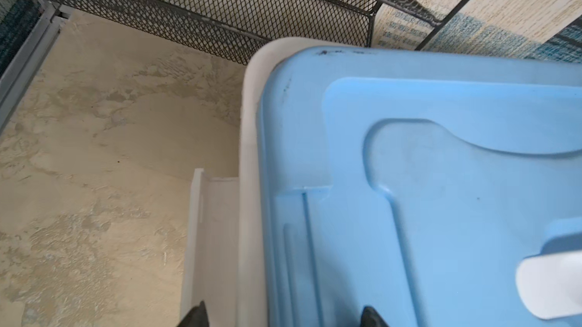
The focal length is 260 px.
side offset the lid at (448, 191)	8.1 centimeters right.
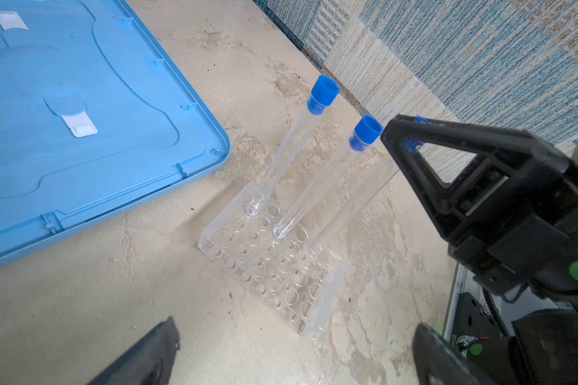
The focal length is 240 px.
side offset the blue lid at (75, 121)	20.6 centimeters left.
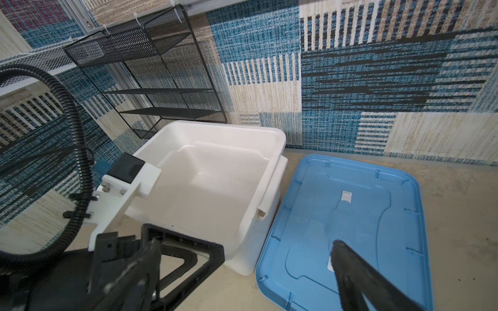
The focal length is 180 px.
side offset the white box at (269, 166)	3.9 centimeters right.
